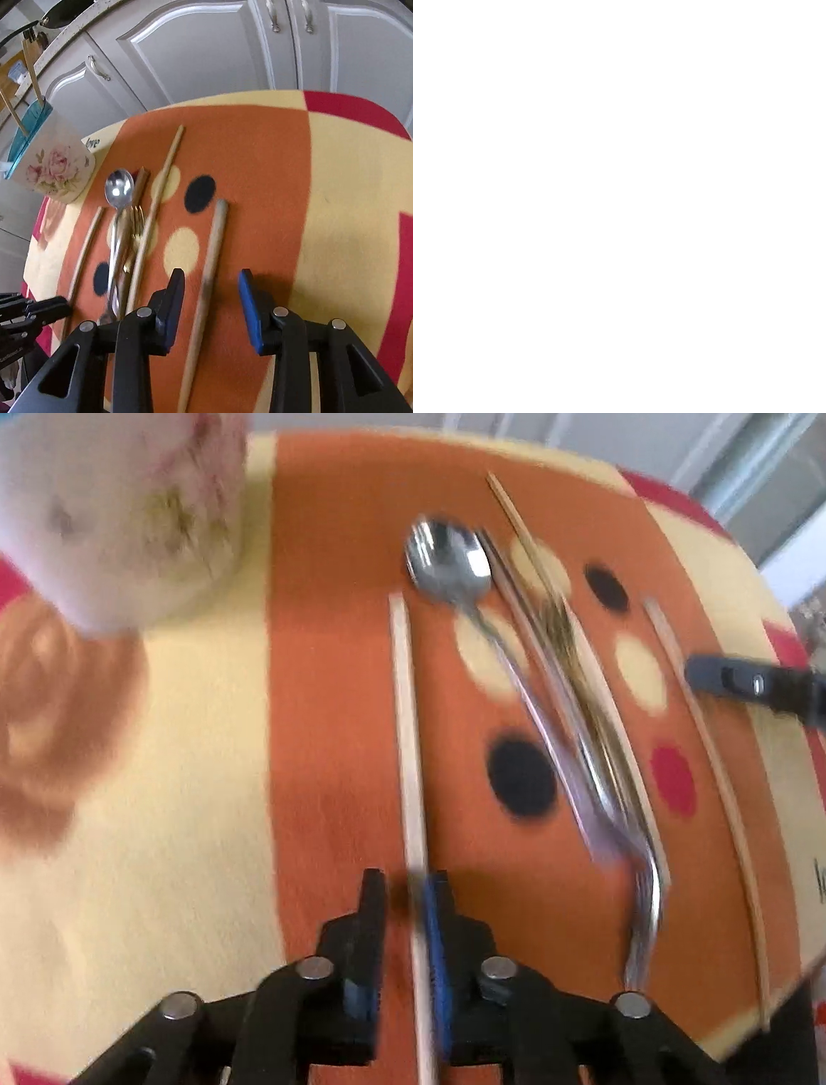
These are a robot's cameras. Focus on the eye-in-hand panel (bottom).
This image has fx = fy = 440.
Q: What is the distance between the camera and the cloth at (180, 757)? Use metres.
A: 0.130 metres.
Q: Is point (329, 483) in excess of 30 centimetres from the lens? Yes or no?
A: No.
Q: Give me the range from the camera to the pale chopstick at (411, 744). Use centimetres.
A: 14.4 centimetres.
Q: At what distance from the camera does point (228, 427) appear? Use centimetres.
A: 10.2 centimetres.
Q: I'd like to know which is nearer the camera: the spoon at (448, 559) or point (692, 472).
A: The spoon at (448, 559).
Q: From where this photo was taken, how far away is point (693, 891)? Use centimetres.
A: 15.0 centimetres.
